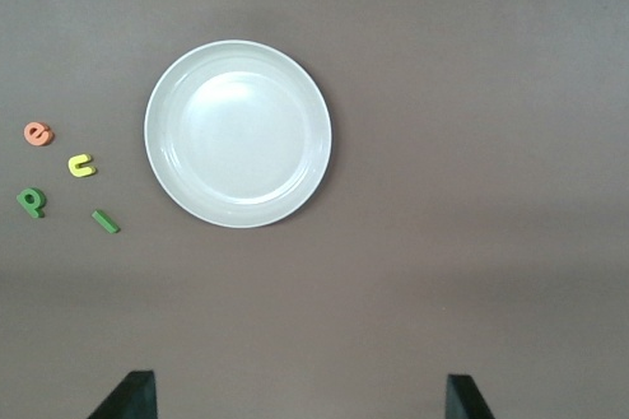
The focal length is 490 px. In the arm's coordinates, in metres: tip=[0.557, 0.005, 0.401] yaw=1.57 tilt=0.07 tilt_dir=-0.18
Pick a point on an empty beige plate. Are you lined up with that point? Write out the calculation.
Empty beige plate: at (236, 134)
Spot straight below the gripper: (329, 194)
Gap right in the image ≈ -0.101 m
Gap up in the image ≈ 0.069 m
Image right, in the arm's axes = (cos(yaw), sin(yaw)) = (cos(1.57), sin(1.57)) = (0.001, 1.000)
Image up, in the arm's axes = (-sin(yaw), cos(yaw)) = (-1.000, 0.001)
Move = gap right × image right + gap up × image up = -0.101 × (0.001, 1.000) + 0.069 × (-1.000, 0.001) = (-0.069, -0.101) m
New position = tip + move = (0.557, 0.005) + (-0.069, -0.101) = (0.488, -0.096) m
Length of the move = √((-0.069)² + (-0.101)²) = 0.122 m
Lined up (within 0.02 m)? 0.122 ≥ 0.02, so no
